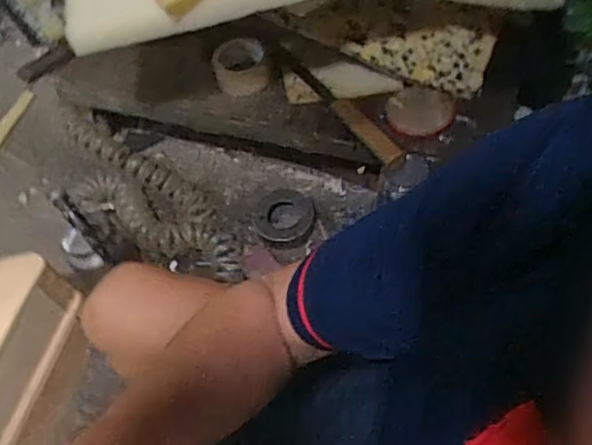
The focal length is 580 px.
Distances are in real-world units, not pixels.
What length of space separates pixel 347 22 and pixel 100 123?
572mm

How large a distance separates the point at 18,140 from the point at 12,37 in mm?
403

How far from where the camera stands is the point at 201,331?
1.178 ft

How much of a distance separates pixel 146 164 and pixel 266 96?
0.321 metres

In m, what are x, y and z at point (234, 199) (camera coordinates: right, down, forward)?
(-0.118, -0.045, 1.114)

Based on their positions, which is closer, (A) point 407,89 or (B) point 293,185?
(A) point 407,89

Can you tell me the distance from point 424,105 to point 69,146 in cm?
76.2

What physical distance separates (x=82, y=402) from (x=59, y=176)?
1.868 feet

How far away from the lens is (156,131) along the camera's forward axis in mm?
1211

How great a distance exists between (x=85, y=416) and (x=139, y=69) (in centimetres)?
56.4

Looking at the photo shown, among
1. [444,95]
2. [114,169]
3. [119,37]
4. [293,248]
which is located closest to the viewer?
[119,37]

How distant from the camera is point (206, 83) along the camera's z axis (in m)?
0.985

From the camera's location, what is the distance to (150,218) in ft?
3.468

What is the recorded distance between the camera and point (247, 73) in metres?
0.983

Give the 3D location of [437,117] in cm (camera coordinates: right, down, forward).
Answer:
(22.3, -16.5, 90.9)

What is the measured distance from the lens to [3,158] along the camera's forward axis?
4.110ft

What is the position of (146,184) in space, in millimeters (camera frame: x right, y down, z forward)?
(-293, -74, 1127)

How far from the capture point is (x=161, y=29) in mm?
734

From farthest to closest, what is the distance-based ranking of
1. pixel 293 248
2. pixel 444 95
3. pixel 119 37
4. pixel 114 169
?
1. pixel 114 169
2. pixel 293 248
3. pixel 444 95
4. pixel 119 37

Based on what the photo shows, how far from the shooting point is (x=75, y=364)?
0.902 meters

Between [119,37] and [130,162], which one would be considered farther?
[130,162]

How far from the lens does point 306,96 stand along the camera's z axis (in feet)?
3.157

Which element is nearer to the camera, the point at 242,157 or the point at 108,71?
the point at 108,71
